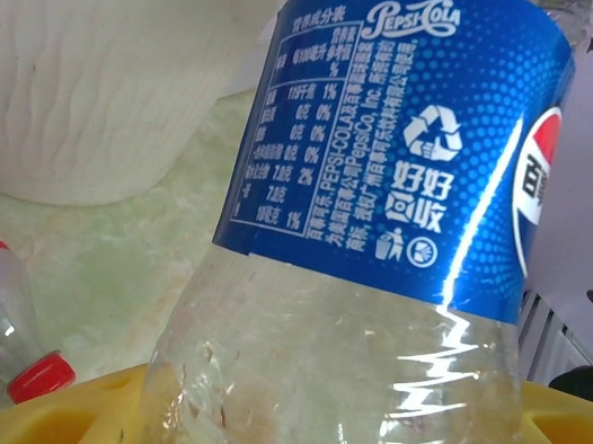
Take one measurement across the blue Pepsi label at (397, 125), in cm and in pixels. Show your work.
Actual span ~ 5.2 cm
Edge pixels: (258, 89), (549, 165)
Span in pixels = sqrt((549 - 258)**2 + (165 - 89)**2) = 301 px
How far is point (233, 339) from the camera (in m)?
0.07
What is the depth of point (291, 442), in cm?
6.0
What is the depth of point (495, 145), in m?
0.07
